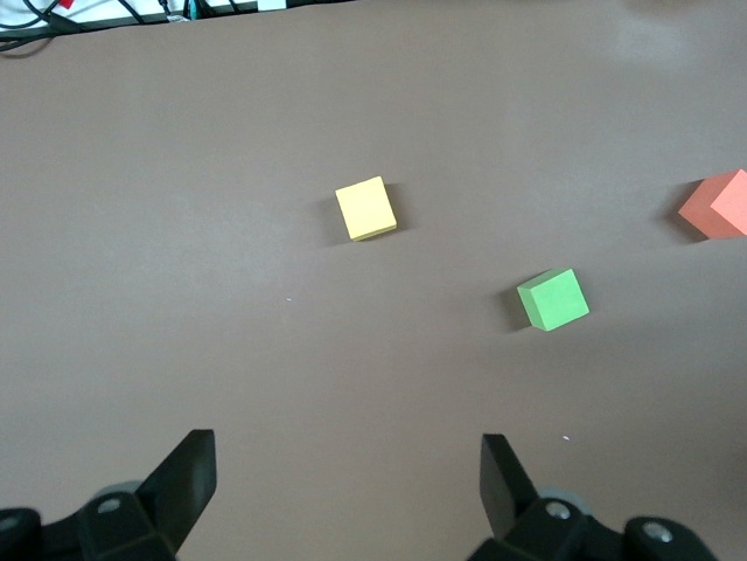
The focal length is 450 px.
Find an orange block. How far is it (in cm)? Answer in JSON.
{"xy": [714, 209], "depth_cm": 56.0}
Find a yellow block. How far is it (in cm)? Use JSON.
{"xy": [364, 201], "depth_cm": 56.5}
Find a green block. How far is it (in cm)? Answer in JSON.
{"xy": [553, 300], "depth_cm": 56.5}
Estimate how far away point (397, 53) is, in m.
0.620
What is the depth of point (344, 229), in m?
0.628
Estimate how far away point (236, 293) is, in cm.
63.1
